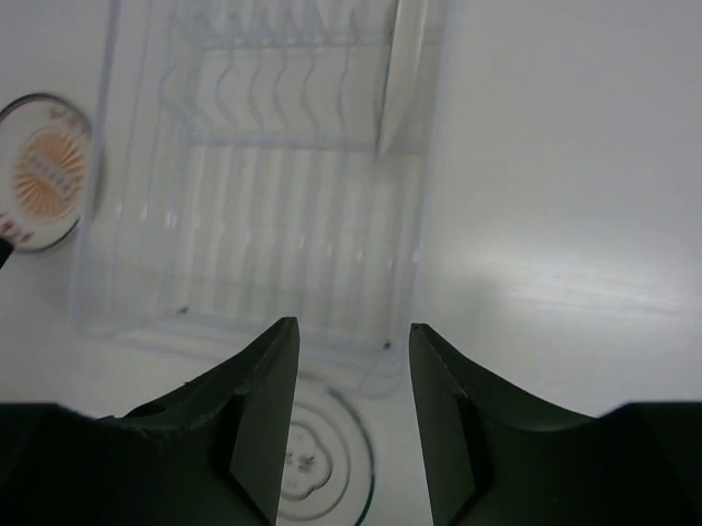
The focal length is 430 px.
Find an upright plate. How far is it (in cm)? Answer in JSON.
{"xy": [400, 77], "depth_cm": 41.9}
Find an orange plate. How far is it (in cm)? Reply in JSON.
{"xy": [48, 171], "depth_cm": 52.3}
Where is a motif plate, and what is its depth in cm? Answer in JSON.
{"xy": [325, 450], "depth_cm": 42.9}
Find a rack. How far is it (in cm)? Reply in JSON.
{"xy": [251, 241], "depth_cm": 45.5}
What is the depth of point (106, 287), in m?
0.500
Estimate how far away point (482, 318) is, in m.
0.394
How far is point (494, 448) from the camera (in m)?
0.060
